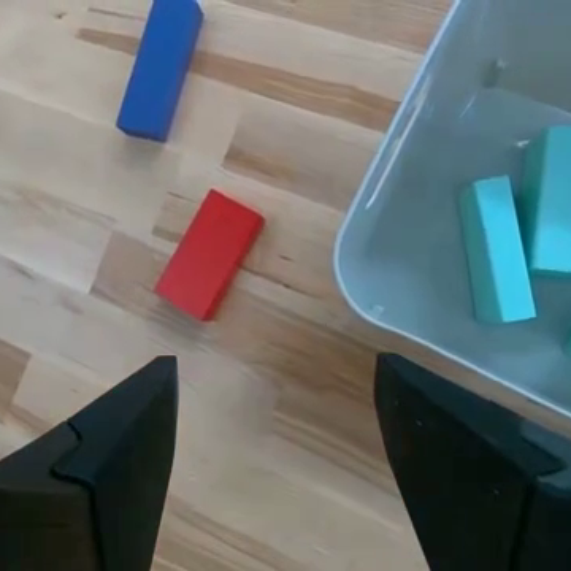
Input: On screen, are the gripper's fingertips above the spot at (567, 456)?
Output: yes
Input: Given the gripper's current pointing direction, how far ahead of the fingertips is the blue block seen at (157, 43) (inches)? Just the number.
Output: 8.1
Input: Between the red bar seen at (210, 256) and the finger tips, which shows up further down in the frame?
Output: the finger tips
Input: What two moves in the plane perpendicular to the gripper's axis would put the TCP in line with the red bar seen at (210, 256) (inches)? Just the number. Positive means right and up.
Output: (-0.9, -0.8)
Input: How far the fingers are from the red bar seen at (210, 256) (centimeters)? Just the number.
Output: 15.4
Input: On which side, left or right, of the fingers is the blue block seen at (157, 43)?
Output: left
